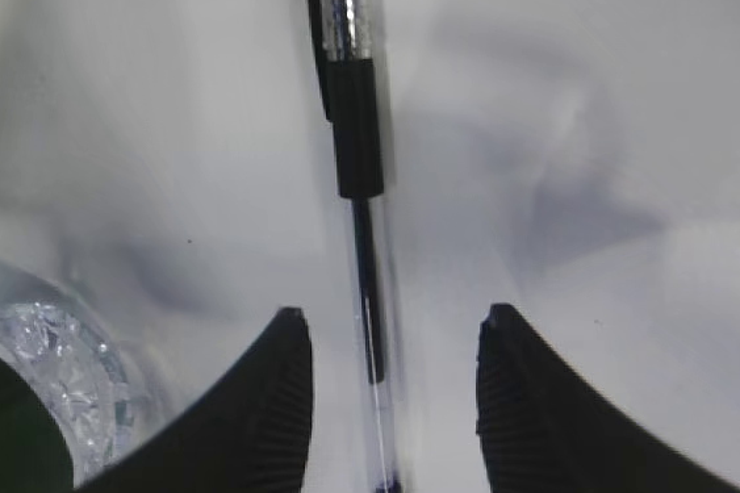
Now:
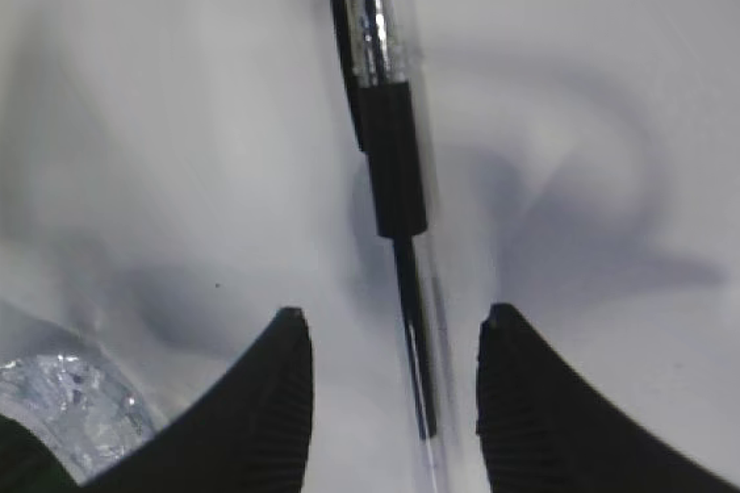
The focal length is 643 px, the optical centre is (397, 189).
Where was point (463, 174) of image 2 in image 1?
[417, 142]
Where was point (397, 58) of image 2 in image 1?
[363, 36]
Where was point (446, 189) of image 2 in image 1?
[402, 156]
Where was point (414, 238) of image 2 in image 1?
[371, 200]
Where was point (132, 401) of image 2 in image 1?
[104, 347]
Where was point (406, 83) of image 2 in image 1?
[370, 59]
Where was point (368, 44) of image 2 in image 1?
[338, 22]
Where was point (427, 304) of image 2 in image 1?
[382, 260]
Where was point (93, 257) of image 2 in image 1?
[73, 211]
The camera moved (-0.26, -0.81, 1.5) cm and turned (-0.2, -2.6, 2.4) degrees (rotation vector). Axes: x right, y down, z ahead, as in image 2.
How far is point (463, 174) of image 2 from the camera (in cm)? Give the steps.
In image 1: (417, 142)
Lens distortion: small
Corrected for the turn = (417, 142) rotated by (0.2, 2.6, -2.4) degrees = (444, 138)
Shift in y = 138 - 174 = -36 px
Pixels from centre = 138 - 189 = -51 px
Depth = (focal length · move down - pixels from centre · move ahead) / shift = (643 · (-0.81) - (-51) · 1.5) / (-36) = (-520.83 - (-76.5)) / (-36) = -444.33 / (-36) = 12.3 cm
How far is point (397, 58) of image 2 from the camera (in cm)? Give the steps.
In image 1: (363, 36)
Lens distortion: small
Corrected for the turn = (363, 36) rotated by (0.2, 2.6, -2.4) degrees = (386, 35)
Shift in y = 35 - 58 = -23 px
Pixels from centre = 35 - 189 = -154 px
Depth = (focal length · move down - pixels from centre · move ahead) / shift = (643 · (-0.81) - (-154) · 1.5) / (-23) = (-520.83 - (-231)) / (-23) = -289.83 / (-23) = 12.6 cm
